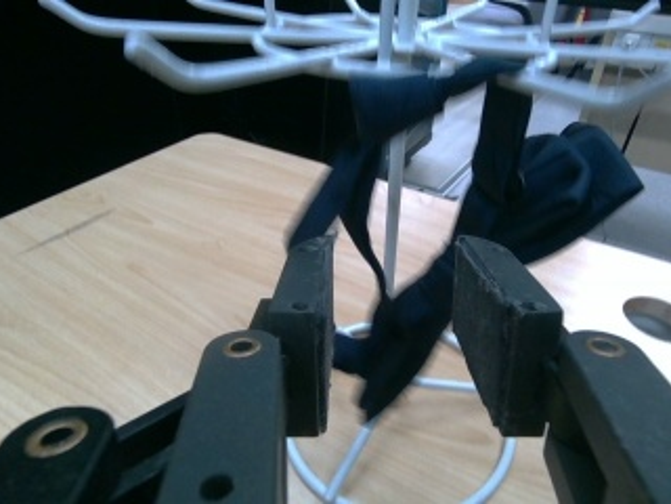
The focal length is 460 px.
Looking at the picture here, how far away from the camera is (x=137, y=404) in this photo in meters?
0.277

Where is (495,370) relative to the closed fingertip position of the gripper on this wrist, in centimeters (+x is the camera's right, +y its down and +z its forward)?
(1.3, 1.4, -3.5)

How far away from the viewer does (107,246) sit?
40.9 centimetres

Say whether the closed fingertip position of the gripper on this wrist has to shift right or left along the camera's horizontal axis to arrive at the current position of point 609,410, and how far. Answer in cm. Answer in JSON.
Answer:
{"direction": "right", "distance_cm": 1.9}

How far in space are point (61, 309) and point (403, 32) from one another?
31.8 centimetres

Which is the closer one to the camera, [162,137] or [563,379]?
[563,379]

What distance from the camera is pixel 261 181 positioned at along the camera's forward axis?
50.5cm

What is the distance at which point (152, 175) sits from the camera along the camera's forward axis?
51.8 centimetres

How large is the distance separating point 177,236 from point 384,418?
25.7 cm

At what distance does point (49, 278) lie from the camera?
37.5 centimetres

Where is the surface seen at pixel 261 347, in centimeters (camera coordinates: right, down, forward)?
(-1.1, 1.4, 6.9)

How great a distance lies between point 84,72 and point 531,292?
4.275ft

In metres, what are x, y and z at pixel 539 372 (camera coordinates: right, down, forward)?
(0.034, 0.020, 0.073)

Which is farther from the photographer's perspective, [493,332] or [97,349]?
[97,349]

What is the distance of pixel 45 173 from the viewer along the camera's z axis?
1.133 metres

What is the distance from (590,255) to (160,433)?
0.411m

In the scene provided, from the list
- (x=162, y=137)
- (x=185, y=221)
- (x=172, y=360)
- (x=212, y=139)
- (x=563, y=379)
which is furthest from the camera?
(x=162, y=137)

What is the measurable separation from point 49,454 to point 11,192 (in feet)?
4.158

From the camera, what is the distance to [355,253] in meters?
0.397

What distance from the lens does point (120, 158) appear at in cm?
129.0

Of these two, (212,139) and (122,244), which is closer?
(122,244)

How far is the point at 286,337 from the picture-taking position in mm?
74

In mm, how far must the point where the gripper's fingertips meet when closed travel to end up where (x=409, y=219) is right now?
337

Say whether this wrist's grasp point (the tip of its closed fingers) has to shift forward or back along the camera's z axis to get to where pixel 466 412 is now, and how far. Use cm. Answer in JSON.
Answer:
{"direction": "forward", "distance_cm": 15.4}

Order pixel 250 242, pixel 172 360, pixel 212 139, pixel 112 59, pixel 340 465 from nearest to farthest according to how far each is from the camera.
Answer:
pixel 340 465
pixel 172 360
pixel 250 242
pixel 212 139
pixel 112 59

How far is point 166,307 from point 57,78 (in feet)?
3.288

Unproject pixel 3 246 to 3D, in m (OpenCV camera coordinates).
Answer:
(-0.290, -0.005, 0.411)
